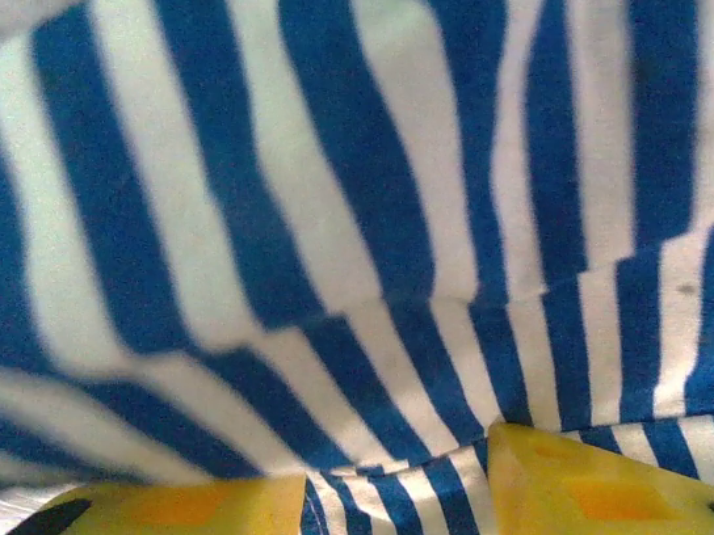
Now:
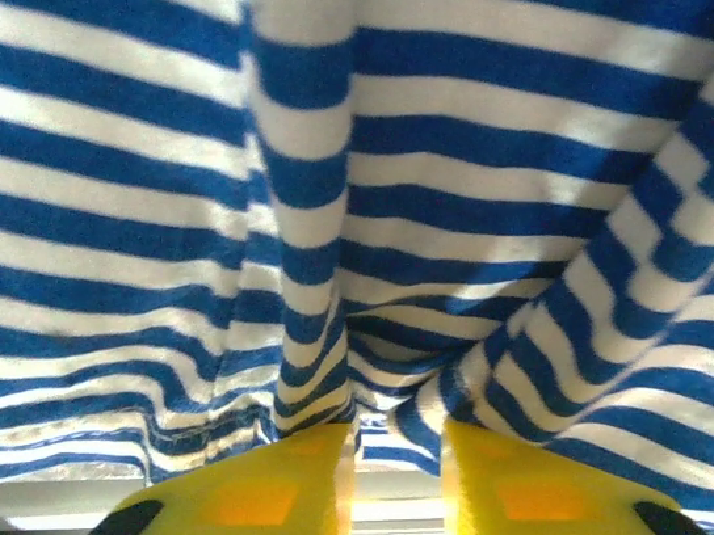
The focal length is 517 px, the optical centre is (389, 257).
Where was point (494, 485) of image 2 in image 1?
on the gripper
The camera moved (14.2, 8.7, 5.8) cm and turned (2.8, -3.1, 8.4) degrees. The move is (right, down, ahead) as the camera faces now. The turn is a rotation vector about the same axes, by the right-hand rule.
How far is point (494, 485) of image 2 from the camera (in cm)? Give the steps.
In image 1: it moves with the camera, so can't triangulate
Estimated depth ≈ 6.8 cm
